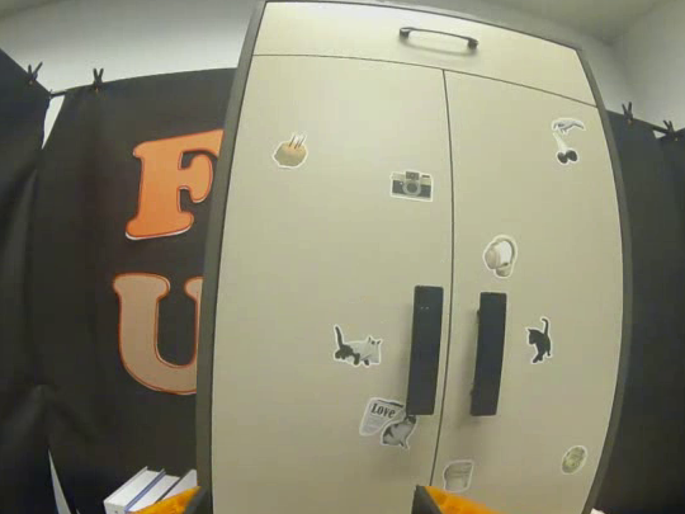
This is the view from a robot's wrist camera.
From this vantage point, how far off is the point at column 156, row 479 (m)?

Estimated at 0.540 m.

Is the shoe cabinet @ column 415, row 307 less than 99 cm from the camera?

yes

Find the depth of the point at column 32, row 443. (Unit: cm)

The depth is 74.4 cm.

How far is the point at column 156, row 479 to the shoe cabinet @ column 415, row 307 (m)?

Close to 0.551 m.

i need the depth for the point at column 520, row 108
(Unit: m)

0.492 m or so.

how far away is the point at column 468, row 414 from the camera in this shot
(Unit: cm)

Somewhere near 41.1 cm.

